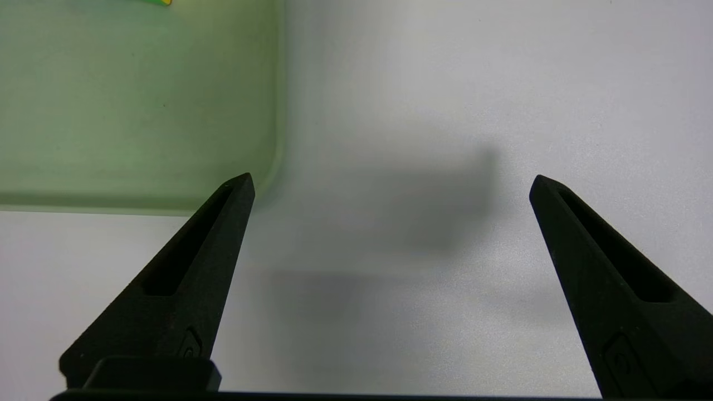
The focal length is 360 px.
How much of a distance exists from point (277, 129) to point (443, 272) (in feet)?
0.326

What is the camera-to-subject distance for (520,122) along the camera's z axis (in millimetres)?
154

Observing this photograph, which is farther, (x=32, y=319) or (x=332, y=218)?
(x=32, y=319)

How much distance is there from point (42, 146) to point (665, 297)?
24.5 cm

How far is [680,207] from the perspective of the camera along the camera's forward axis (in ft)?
0.497

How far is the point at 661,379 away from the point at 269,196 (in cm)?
14.7

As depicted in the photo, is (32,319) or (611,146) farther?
(32,319)

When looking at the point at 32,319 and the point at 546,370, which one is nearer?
the point at 546,370

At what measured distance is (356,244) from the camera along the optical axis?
0.168m

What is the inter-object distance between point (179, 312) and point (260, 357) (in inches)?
4.97

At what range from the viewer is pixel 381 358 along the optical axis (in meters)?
0.173

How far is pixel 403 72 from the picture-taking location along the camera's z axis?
6.16 inches

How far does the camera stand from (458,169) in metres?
0.159

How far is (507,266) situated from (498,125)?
0.206 ft

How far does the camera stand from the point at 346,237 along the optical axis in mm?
168

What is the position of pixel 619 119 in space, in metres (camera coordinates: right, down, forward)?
(0.109, -0.035, 0.150)

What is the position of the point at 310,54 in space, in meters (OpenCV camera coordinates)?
(-0.022, -0.066, 0.159)

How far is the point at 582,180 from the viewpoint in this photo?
0.154 meters

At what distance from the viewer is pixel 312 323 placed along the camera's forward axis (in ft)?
0.573

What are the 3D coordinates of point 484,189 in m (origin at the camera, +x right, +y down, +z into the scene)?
(0.055, -0.006, 0.159)

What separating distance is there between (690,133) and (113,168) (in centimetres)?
25.7
